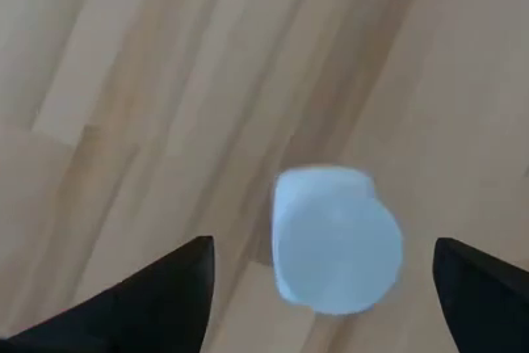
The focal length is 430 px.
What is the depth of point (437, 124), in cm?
21.4
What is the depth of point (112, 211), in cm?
20.5
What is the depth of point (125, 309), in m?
0.067
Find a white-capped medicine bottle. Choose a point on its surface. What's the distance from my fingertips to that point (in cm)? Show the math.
Where the fingertips would meet: pixel (332, 261), depth ≈ 11.0 cm
White-capped medicine bottle: pixel (338, 238), depth ≈ 12.8 cm
Ahead = object depth - fingertip depth = 12.8 - 11.0 = 1.8 cm
Right of the fingertips ≈ 0.3 cm
Down from the fingertips ≈ -0.4 cm
Total distance = √(ahead² + right² + down²) = √(1.8² + 0.3² + (-0.4)²) = 1.9 cm
